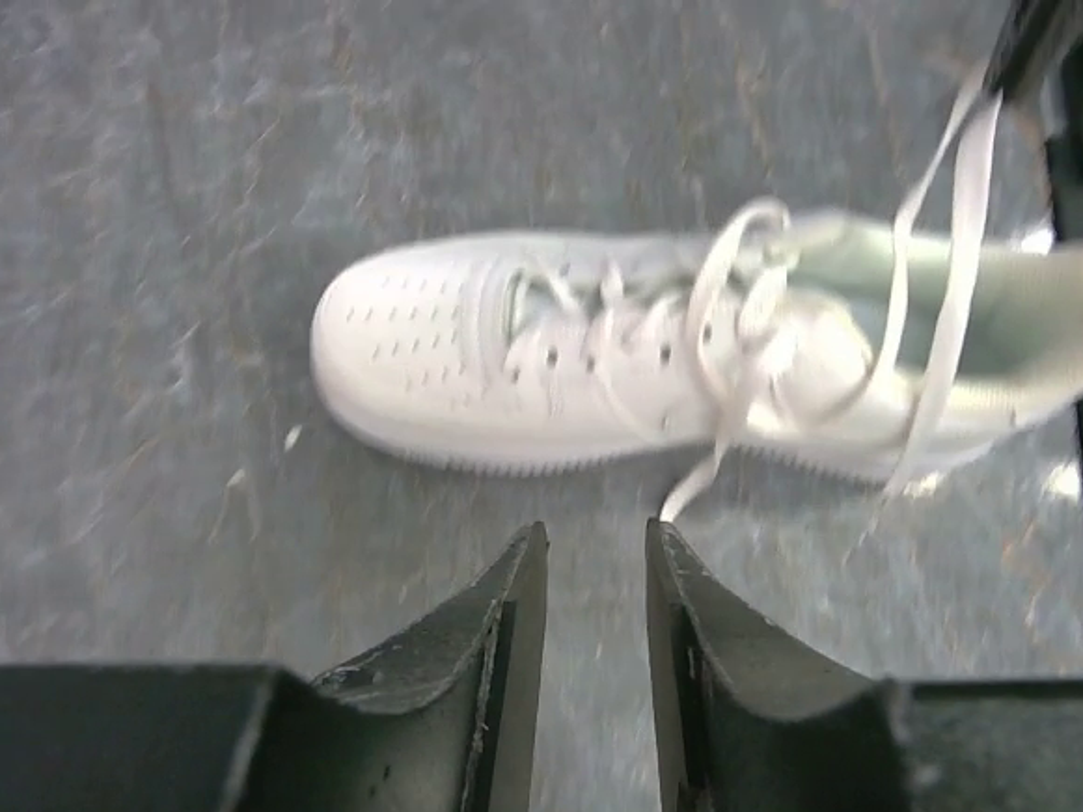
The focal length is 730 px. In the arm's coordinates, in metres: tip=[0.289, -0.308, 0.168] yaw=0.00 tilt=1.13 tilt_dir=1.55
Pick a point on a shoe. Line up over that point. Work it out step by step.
Shoe: pixel (494, 352)
Spot straight below the gripper: (585, 588)
Offset right in the image ~ -0.032 m
Offset up in the image ~ 0.074 m
Image right, in the arm's axes = (cos(yaw), sin(yaw)) = (cos(0.00), sin(0.00)) = (1.000, 0.000)
Image up, in the arm's axes = (-sin(yaw), cos(yaw)) = (0.000, 1.000)
Move = offset right * image right + offset up * image up = -0.032 * (1.000, 0.000) + 0.074 * (0.000, 1.000) = (-0.032, 0.074) m
Goal = tip + move = (0.289, -0.308) + (-0.032, 0.074) = (0.257, -0.234) m
Distance to move = sqrt((-0.032)**2 + 0.074**2) = 0.081 m
Lined up before the move (within 0.02 m)? 0.081 >= 0.02, so no
